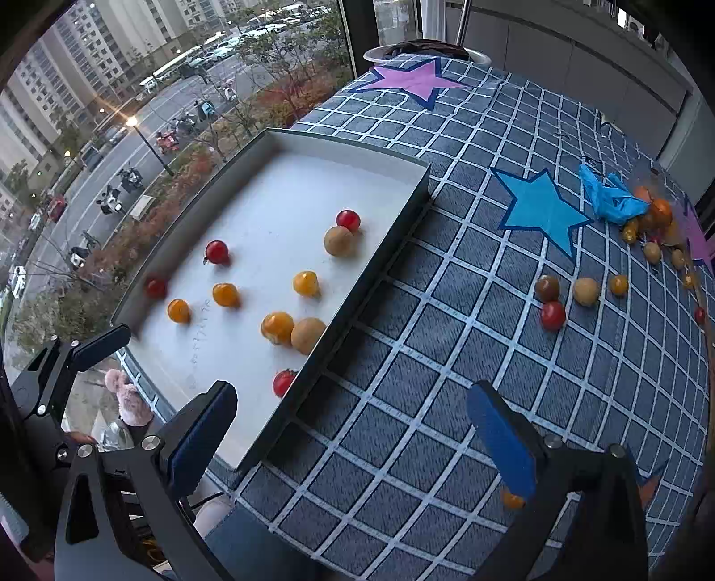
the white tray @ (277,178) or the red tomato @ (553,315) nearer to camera the red tomato
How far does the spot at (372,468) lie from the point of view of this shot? 16.5 centimetres
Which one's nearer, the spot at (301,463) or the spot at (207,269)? the spot at (301,463)
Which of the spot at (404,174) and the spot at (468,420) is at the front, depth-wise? the spot at (468,420)
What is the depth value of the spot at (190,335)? 21.9 centimetres
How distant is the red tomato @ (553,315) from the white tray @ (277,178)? 30.1 centimetres
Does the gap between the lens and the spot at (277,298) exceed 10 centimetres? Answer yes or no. yes
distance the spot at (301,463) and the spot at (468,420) 12.2 centimetres
